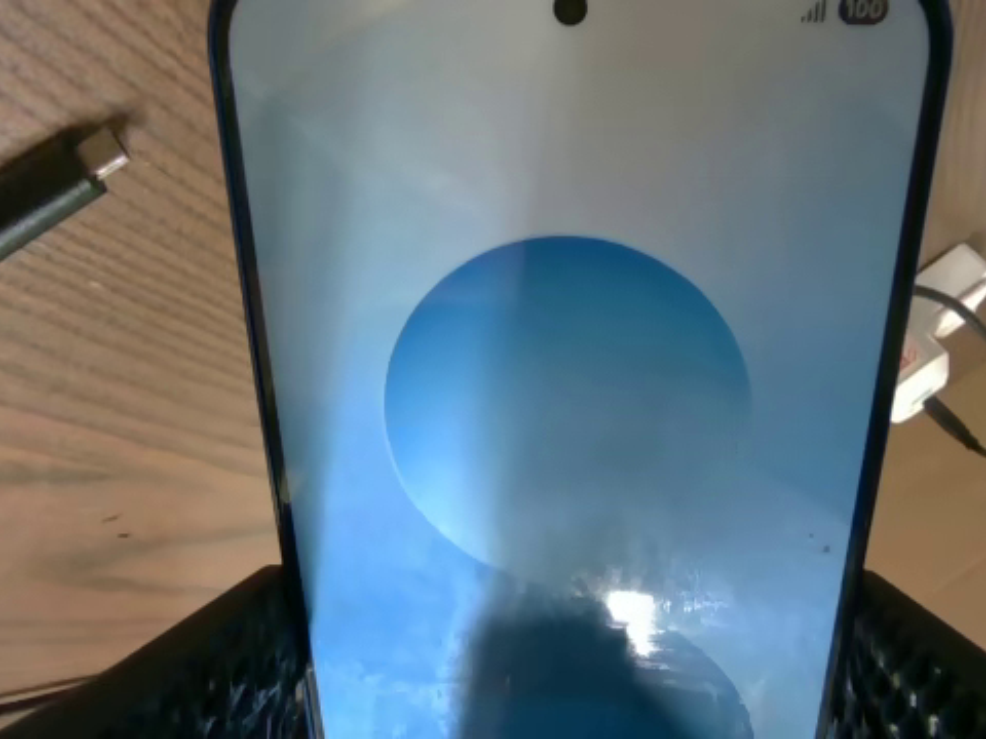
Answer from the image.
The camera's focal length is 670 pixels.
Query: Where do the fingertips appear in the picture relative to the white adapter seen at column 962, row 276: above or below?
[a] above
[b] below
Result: b
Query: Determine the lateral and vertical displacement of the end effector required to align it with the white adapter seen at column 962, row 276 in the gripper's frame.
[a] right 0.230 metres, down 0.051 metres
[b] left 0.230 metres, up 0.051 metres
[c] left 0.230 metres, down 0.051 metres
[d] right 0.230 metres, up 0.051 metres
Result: a
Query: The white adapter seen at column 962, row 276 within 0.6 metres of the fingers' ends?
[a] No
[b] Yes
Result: b
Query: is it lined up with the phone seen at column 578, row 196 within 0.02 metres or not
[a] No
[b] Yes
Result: a
